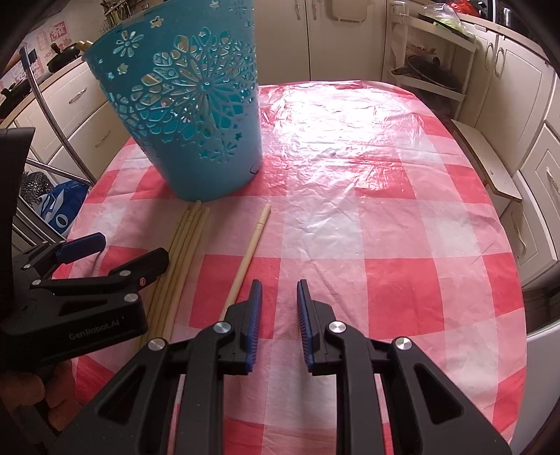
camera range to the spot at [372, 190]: 16cm
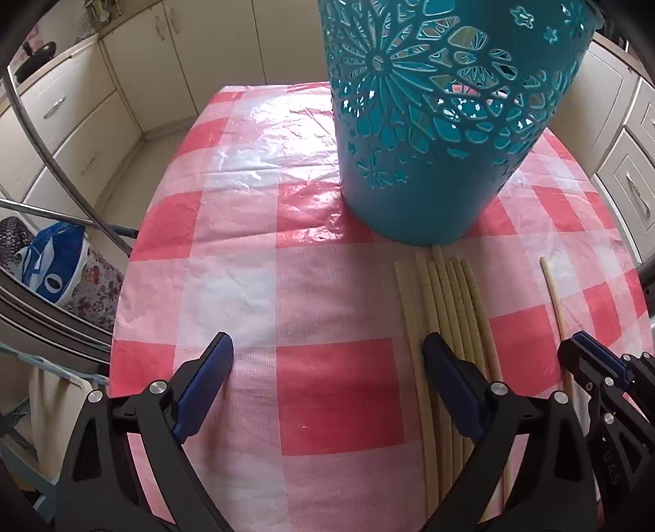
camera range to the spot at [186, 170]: 18cm
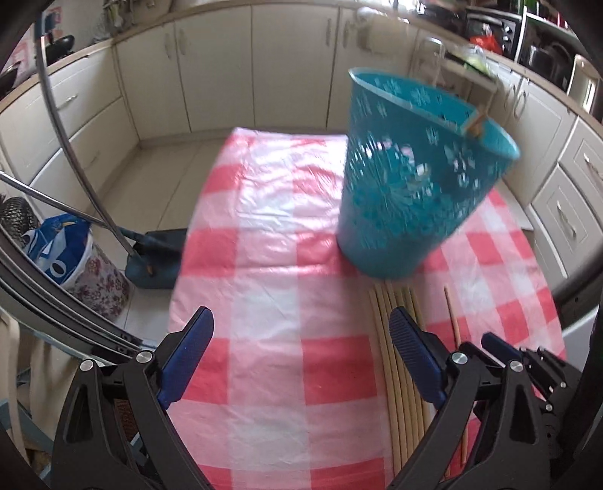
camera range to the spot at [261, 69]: 82cm
